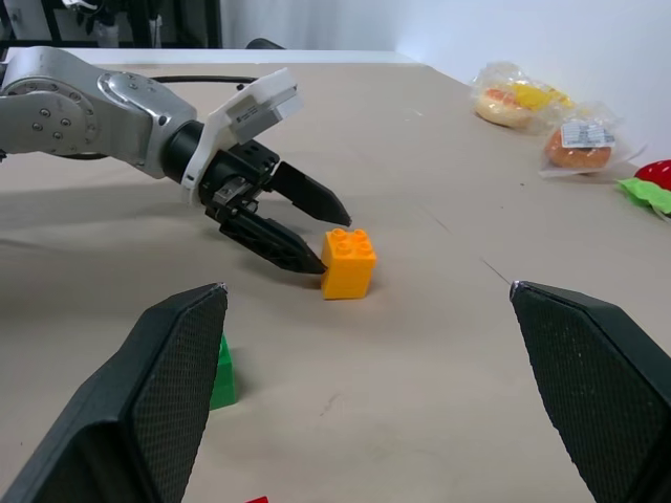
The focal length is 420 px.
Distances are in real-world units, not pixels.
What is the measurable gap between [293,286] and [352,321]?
0.166ft

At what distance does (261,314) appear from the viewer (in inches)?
10.64

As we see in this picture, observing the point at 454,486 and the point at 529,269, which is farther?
the point at 529,269

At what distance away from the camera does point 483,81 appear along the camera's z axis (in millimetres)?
698

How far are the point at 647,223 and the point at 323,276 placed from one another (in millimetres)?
386

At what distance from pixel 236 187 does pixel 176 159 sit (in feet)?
0.148

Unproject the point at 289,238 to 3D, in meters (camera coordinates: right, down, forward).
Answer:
(-0.027, -0.009, 0.282)

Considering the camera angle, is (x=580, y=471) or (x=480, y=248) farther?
(x=480, y=248)

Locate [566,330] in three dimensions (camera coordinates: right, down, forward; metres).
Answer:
(0.045, 0.015, 0.078)

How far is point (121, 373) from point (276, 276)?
0.239m

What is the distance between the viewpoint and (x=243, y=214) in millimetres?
282

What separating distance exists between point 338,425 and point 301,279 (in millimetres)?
115

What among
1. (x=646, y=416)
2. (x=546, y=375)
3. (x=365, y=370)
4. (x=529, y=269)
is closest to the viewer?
(x=646, y=416)

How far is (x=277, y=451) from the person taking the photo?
0.201 metres

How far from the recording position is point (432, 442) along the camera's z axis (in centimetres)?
21.3

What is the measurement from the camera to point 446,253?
0.353 m

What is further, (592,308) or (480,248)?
(480,248)

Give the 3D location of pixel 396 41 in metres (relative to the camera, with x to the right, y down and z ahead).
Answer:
(0.154, -0.481, 0.936)

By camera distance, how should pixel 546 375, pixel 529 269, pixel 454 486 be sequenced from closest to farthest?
pixel 546 375, pixel 454 486, pixel 529 269

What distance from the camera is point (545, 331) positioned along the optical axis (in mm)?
86

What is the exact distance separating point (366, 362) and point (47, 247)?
0.242 m

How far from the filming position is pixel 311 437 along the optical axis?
8.20 inches

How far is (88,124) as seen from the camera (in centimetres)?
25.8
